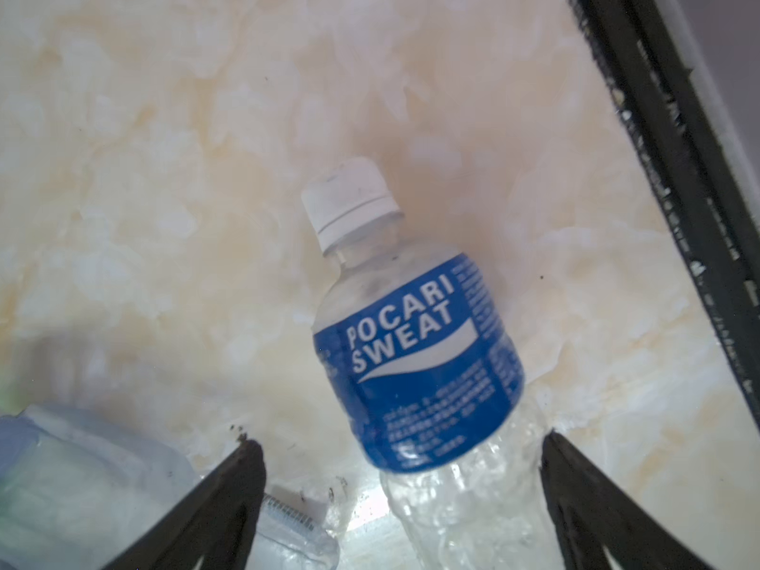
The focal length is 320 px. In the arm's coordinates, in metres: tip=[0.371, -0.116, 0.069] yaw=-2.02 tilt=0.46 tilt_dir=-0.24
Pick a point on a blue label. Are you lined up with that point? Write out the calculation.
Blue label: at (419, 359)
Going straight down, the gripper lands at: (398, 452)
Gap right in the image ≈ 0.007 m
Gap up in the image ≈ 0.025 m
Image right, in the arm's axes = (cos(yaw), sin(yaw)) = (cos(-2.02), sin(-2.02)) = (-0.434, -0.901)
Image up, in the arm's axes = (-sin(yaw), cos(yaw)) = (0.901, -0.434)
Move = gap right * image right + gap up * image up = 0.007 * (-0.434, -0.901) + 0.025 * (0.901, -0.434) = (0.019, -0.017) m
New position = tip + move = (0.371, -0.116) + (0.019, -0.017) = (0.390, -0.133) m
Distance to move = sqrt(0.019^2 + (-0.017)^2) = 0.025 m
Lined up (within 0.02 m)? 0.025 >= 0.02, so no
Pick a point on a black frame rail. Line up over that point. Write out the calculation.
Black frame rail: at (695, 186)
Going straight down, the gripper lands at: (398, 452)
Gap right in the image ≈ 0.140 m
Gap up in the image ≈ 0.087 m
Image right, in the arm's axes = (cos(yaw), sin(yaw)) = (cos(-2.02), sin(-2.02)) = (-0.434, -0.901)
Image up, in the arm's axes = (-sin(yaw), cos(yaw)) = (0.901, -0.434)
Move = gap right * image right + gap up * image up = 0.140 * (-0.434, -0.901) + 0.087 * (0.901, -0.434) = (0.018, -0.164) m
New position = tip + move = (0.371, -0.116) + (0.018, -0.164) = (0.389, -0.280) m
Distance to move = sqrt(0.018^2 + (-0.164)^2) = 0.165 m
Lined up before the move (within 0.02 m)? 0.165 >= 0.02, so no
